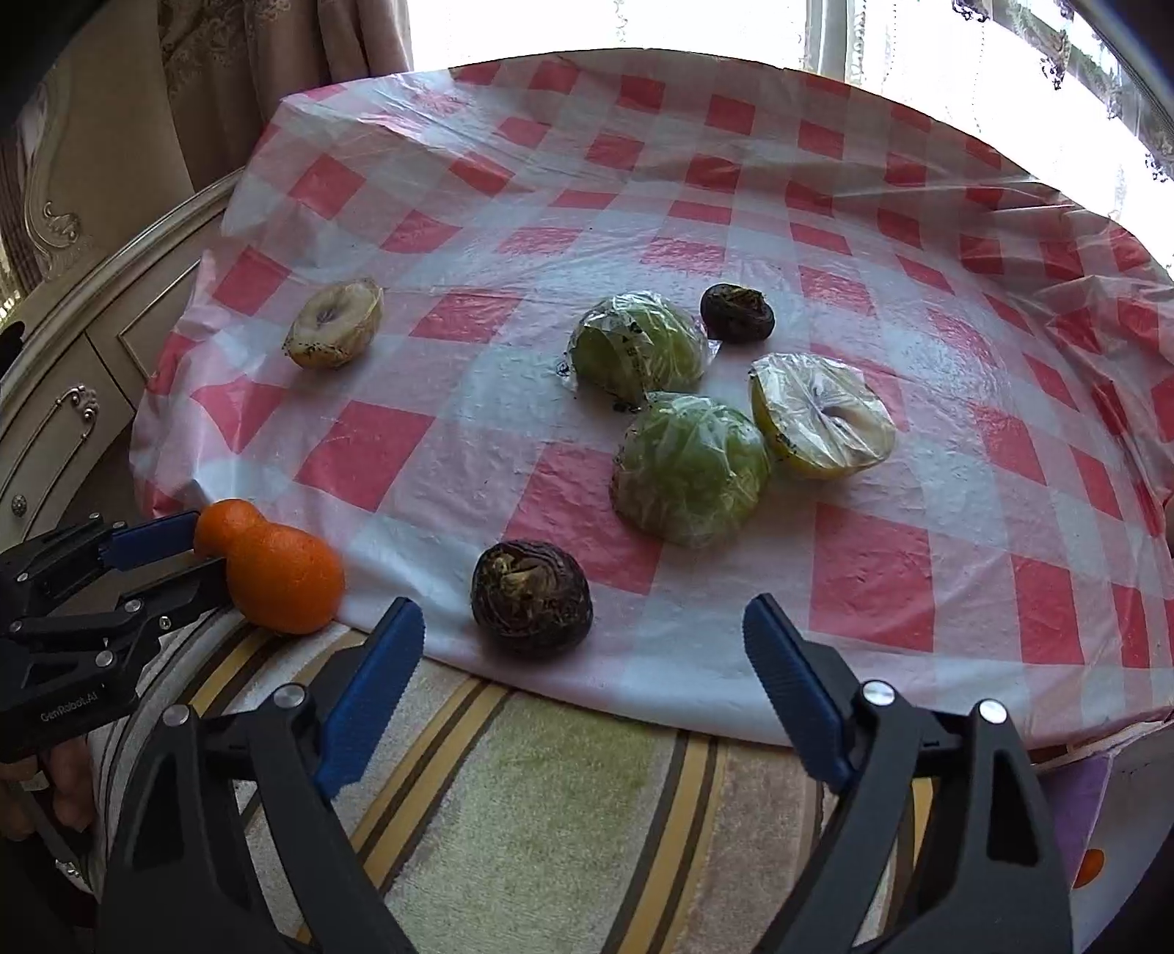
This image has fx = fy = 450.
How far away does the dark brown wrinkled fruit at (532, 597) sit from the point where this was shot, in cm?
13.0 centimetres

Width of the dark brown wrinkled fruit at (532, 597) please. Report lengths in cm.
3.7 centimetres

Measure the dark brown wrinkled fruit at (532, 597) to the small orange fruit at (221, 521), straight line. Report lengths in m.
0.131 metres

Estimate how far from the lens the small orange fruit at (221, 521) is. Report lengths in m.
0.138 metres

